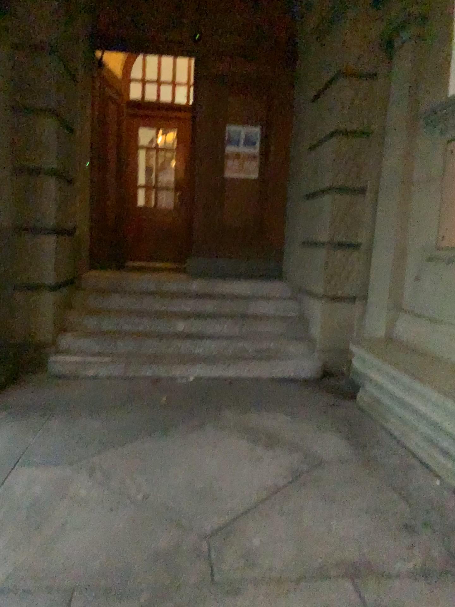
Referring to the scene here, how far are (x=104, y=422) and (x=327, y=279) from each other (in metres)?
2.57

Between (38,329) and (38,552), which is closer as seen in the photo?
(38,552)

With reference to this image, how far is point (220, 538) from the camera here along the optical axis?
6.67 feet

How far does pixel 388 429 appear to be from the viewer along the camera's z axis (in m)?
3.26

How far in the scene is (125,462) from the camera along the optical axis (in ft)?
8.80

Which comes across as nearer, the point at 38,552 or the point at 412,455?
the point at 38,552

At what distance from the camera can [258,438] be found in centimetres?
306

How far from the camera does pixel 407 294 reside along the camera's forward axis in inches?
158

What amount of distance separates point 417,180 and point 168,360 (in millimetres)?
2610

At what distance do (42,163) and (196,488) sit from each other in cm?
319

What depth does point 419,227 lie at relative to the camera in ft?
13.1

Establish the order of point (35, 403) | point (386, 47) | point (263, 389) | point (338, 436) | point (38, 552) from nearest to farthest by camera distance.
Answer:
point (38, 552)
point (338, 436)
point (35, 403)
point (263, 389)
point (386, 47)

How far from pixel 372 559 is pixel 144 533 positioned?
0.90 meters

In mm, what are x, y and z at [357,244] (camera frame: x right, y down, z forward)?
(1234, -494, 4719)

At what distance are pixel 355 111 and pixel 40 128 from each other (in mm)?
2812

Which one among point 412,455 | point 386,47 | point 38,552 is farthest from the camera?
point 386,47

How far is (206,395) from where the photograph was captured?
384 centimetres

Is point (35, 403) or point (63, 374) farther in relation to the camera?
point (63, 374)

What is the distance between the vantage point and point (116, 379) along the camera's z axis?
413 cm

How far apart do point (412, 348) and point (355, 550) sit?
192 centimetres

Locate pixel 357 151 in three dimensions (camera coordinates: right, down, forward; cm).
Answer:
(121, -134, 464)

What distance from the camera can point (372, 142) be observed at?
463cm

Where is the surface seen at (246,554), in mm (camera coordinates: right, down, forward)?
(77, 996, 1938)
